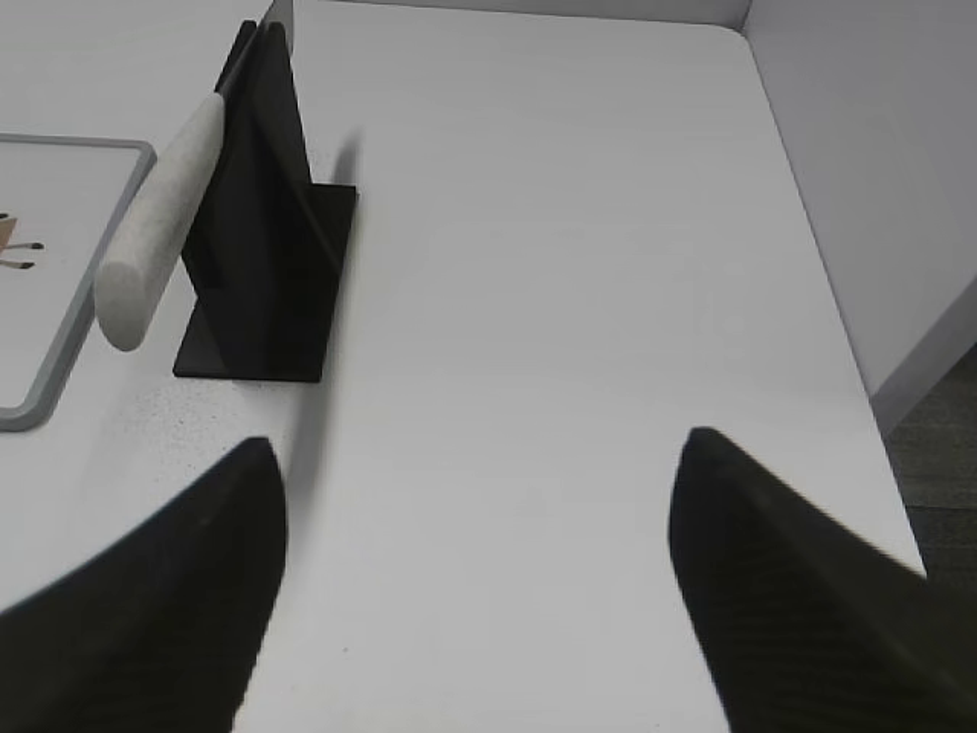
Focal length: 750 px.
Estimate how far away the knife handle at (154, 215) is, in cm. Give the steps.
True span ≈ 2.3 cm
Edge pixels: (129, 204), (188, 230)
Span in pixels = √((188 - 129)² + (230 - 204)²) = 64 px
Distance from the camera = focal length × true span / span in pixels = 750 × 2.3 / 64 = 27.0 cm
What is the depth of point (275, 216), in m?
0.398
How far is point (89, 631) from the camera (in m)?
0.069
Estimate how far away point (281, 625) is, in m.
0.326
